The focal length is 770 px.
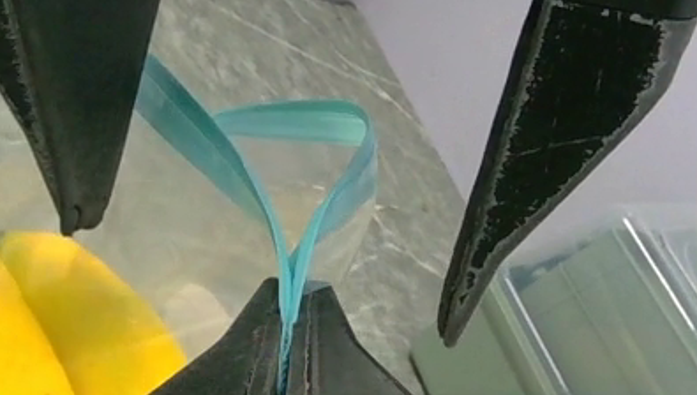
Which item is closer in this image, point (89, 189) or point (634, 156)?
point (89, 189)

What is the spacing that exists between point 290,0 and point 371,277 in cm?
34.4

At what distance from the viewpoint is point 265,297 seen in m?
0.131

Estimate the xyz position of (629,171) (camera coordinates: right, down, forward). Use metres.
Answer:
(0.255, -0.023, 0.704)

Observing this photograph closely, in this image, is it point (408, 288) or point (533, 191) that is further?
point (408, 288)

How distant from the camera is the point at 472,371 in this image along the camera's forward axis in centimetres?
55.7

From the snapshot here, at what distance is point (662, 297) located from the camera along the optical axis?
0.481 meters

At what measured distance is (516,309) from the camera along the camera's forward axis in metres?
0.529

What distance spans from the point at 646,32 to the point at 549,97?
0.017 meters

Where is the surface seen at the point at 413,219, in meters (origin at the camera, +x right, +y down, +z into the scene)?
(0.062, 0.021, 0.731)

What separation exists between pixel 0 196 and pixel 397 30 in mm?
550

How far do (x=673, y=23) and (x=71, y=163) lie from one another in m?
0.126

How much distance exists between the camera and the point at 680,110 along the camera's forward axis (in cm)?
67.7

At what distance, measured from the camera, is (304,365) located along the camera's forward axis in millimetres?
98

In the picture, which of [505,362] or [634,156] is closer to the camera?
[505,362]

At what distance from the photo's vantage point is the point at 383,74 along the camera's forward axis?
0.864m

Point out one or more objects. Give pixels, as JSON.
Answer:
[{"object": "zipper", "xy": [293, 113]}]

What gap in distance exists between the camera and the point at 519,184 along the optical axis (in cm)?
13.1
